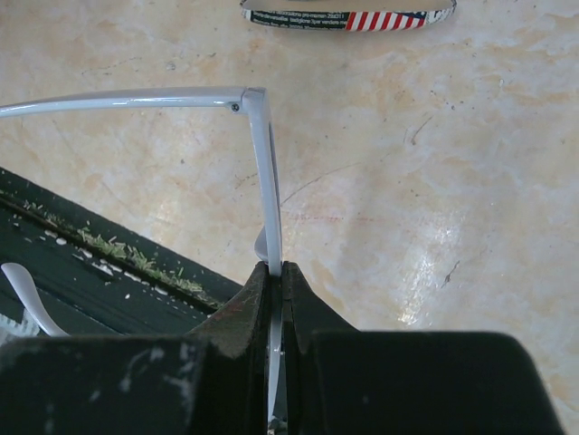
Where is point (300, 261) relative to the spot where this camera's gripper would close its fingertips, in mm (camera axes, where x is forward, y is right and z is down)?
(176, 14, 17)

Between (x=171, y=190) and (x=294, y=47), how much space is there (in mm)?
174

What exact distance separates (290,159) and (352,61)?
0.322 feet

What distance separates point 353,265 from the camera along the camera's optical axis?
1.033 feet

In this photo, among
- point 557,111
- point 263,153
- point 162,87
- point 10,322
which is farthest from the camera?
point 10,322

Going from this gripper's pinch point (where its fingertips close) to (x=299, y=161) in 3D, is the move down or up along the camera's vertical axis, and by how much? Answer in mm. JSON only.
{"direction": "up", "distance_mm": 72}

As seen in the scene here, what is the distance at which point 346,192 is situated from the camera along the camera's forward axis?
31.1cm

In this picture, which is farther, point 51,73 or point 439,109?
point 51,73

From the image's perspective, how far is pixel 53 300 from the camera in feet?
1.240

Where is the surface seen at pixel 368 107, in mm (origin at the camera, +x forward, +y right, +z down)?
(300, 67, -96)

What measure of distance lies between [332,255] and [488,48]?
0.687ft

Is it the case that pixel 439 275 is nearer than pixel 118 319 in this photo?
Yes

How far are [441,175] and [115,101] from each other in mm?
256

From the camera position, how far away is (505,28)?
0.274 meters

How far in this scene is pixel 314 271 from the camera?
1.059ft

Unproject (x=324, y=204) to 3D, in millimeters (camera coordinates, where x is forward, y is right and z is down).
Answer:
(315, 31, -14)

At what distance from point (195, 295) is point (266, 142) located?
0.293 metres

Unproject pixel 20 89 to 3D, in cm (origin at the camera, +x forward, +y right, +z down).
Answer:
(37.0, -28.4, -13.8)

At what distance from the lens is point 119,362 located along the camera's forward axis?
32mm

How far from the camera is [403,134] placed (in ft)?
0.973

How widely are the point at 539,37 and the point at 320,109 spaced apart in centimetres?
17.5

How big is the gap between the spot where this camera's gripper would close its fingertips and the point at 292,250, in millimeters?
176

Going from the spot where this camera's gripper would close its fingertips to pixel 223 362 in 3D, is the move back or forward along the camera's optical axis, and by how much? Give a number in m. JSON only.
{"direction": "back", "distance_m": 0.113}

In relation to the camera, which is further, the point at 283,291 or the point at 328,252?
the point at 328,252

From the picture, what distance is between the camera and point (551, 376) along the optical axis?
28.9 centimetres

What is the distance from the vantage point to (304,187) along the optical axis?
31.8 centimetres

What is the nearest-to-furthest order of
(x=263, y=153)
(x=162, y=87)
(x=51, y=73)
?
1. (x=263, y=153)
2. (x=162, y=87)
3. (x=51, y=73)
